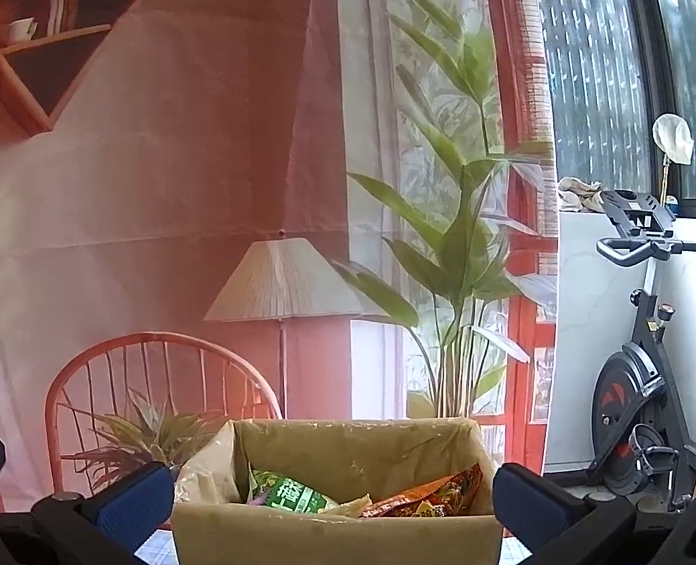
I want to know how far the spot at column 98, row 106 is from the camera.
0.656 metres.
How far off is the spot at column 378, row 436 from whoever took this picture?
0.562 metres.
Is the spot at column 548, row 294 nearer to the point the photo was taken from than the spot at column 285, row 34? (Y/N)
N.
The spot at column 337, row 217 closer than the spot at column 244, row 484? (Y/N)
N.
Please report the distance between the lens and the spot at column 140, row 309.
0.701 metres.
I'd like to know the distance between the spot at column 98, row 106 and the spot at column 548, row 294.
0.800 metres.
